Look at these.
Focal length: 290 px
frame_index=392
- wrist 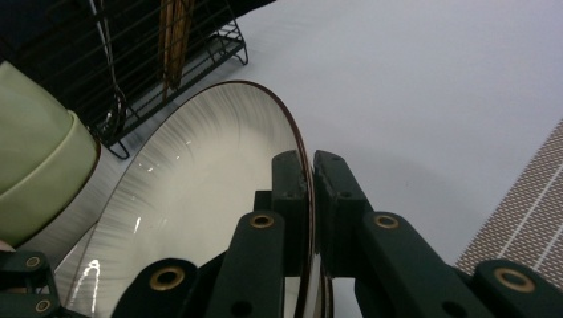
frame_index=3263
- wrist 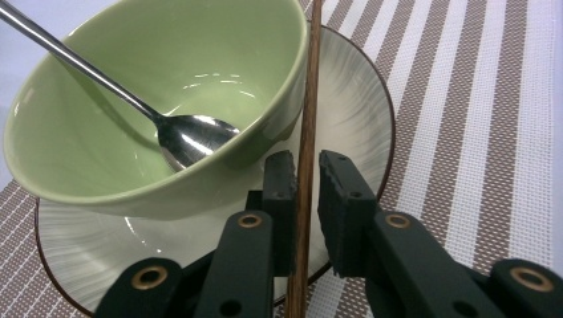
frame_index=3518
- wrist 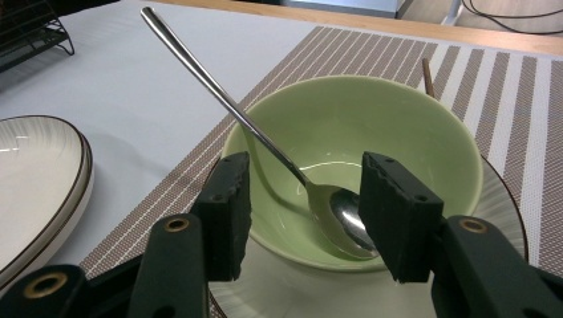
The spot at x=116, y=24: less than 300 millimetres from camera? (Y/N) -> N
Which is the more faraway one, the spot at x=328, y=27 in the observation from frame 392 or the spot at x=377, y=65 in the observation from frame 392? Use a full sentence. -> Of the spot at x=328, y=27 in the observation from frame 392 and the spot at x=377, y=65 in the observation from frame 392, the one farther from the camera is the spot at x=328, y=27 in the observation from frame 392.
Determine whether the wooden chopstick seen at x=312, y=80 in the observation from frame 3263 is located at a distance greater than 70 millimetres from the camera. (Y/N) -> Y
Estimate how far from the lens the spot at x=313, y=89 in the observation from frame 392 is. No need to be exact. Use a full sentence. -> The camera sees the spot at x=313, y=89 in the observation from frame 392 at a depth of 283 millimetres.
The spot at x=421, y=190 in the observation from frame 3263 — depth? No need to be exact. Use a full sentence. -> The distance between the lens and the spot at x=421, y=190 in the observation from frame 3263 is 139 millimetres.
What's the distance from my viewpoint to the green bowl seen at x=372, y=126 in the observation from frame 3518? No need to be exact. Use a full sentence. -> The camera's distance to the green bowl seen at x=372, y=126 in the observation from frame 3518 comes out to 186 millimetres.
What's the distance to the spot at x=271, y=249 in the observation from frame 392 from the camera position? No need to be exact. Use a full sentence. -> From the lens, the spot at x=271, y=249 in the observation from frame 392 is about 62 millimetres away.
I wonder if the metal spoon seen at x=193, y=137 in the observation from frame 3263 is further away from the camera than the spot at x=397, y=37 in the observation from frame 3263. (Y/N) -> N
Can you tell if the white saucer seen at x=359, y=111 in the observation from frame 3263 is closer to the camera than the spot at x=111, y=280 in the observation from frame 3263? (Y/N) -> N
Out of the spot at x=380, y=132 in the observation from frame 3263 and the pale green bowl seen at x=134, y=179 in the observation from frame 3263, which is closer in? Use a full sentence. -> In the depth comparison of the spot at x=380, y=132 in the observation from frame 3263 and the pale green bowl seen at x=134, y=179 in the observation from frame 3263, the closer one is the spot at x=380, y=132 in the observation from frame 3263.
